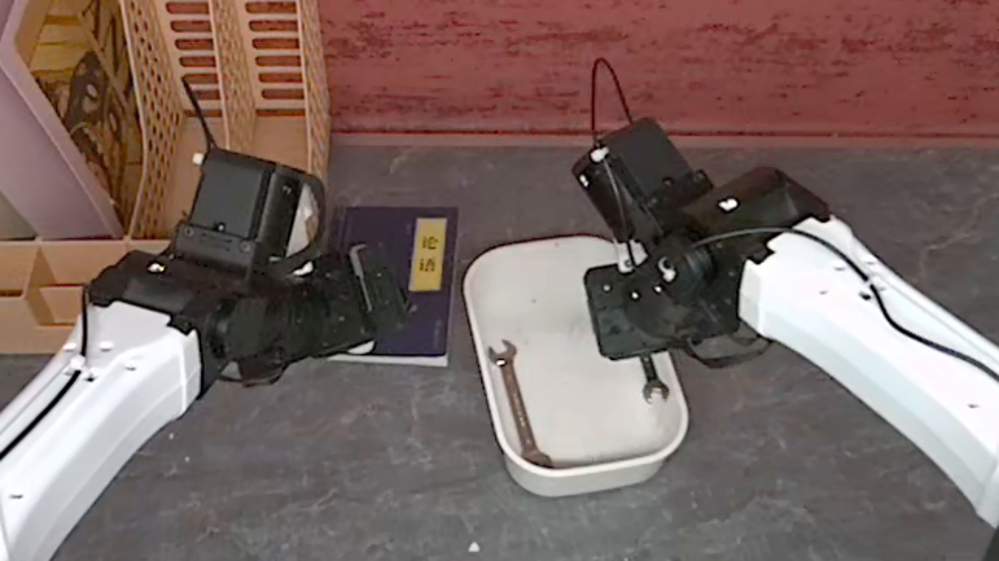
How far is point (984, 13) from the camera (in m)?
1.142
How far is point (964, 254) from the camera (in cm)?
114.5
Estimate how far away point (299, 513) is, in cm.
95.7
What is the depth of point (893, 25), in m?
1.153
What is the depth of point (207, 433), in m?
1.006
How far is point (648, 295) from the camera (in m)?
0.726
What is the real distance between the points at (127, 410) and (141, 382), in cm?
1.5
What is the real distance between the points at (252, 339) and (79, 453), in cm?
16.2
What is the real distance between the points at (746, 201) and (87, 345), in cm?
36.4
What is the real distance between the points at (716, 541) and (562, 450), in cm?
15.2
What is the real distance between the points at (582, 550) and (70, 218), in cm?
53.6
